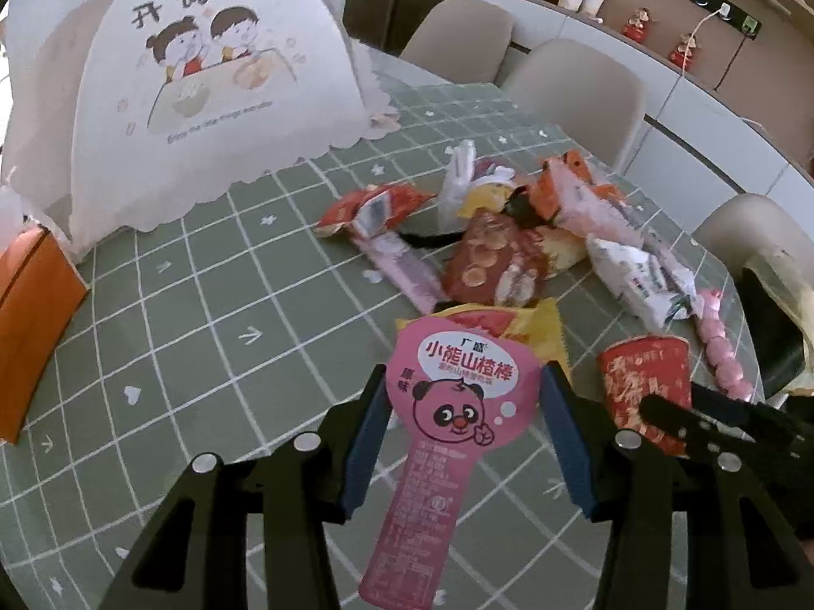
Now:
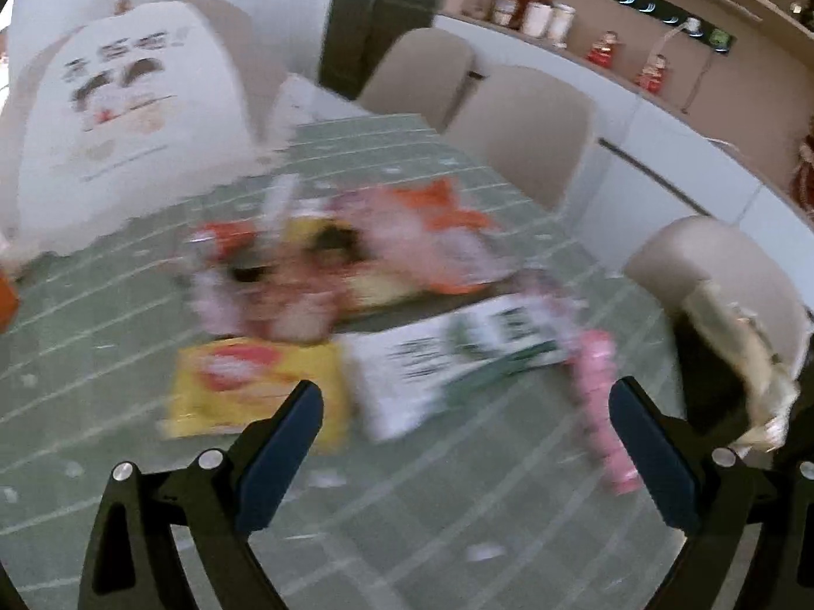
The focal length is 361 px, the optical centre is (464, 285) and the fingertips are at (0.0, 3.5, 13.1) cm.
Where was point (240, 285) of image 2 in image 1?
[421, 252]
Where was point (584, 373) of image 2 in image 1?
[707, 321]
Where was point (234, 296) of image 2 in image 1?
[421, 263]
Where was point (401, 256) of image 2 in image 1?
[584, 224]
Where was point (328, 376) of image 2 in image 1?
[552, 333]
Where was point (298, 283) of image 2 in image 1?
[505, 248]
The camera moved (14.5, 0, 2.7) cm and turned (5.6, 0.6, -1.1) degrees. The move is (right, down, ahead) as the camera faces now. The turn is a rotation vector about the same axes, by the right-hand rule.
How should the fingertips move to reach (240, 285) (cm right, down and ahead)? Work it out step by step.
Same point in image 1: (421, 252)
Lens distortion: too large to triangulate
Estimated depth: about 25.0 cm
Right of the camera: about -18.1 cm
Down from the camera: about 0.0 cm
Offset = (right, down, depth) - fingertips = (-18.1, 0.0, 25.0) - (0.0, 3.5, 13.1) = (-18.1, -3.5, 11.9) cm
Between the fingers? no
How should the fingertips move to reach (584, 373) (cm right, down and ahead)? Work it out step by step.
Same point in image 1: (707, 321)
Lens distortion: too large to triangulate
Estimated depth: about 28.3 cm
Right of the camera: about 10.0 cm
Down from the camera: about 7.3 cm
Offset = (right, down, depth) - fingertips = (10.0, 7.3, 28.3) - (0.0, 3.5, 13.1) = (10.0, 3.8, 15.2) cm
Between the fingers? no
